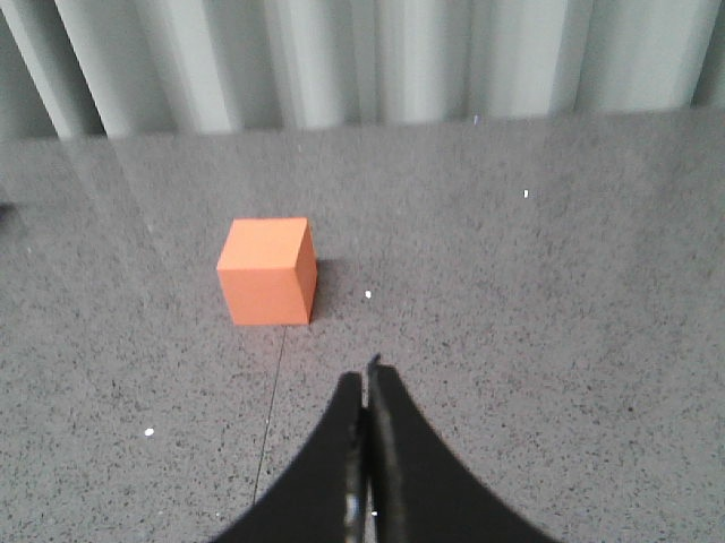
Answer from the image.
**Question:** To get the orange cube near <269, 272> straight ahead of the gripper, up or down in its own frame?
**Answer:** down

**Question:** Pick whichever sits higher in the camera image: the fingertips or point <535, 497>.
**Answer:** the fingertips

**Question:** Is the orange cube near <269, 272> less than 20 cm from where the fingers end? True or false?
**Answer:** false

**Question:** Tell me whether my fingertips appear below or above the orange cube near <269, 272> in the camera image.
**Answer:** below

